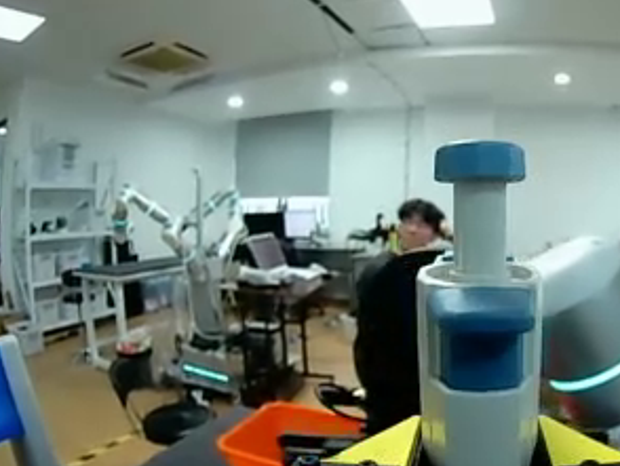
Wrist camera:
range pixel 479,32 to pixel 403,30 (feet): 2
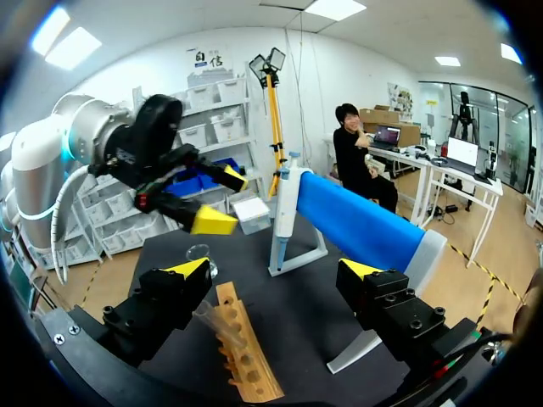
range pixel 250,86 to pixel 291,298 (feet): 6
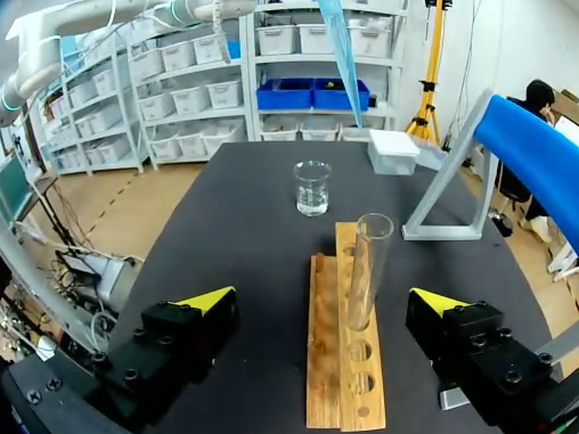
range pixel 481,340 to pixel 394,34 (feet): 7
